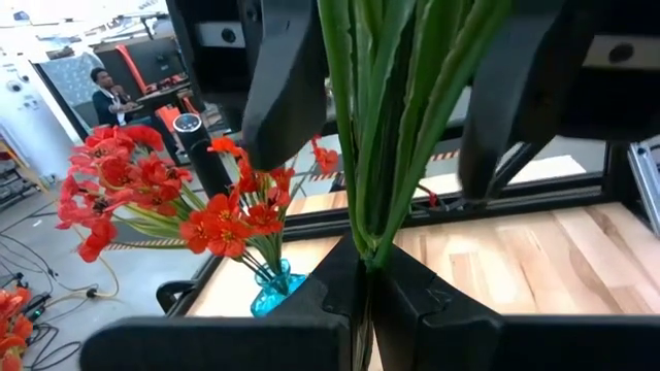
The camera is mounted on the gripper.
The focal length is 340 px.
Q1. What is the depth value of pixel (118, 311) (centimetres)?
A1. 206.8 cm

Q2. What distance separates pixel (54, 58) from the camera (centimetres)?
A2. 451.1 cm

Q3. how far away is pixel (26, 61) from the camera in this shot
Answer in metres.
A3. 4.535 m

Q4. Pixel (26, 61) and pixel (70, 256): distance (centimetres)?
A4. 337.4 cm

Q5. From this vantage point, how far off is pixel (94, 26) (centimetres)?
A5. 465.0 cm

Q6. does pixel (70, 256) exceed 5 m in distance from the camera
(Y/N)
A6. N

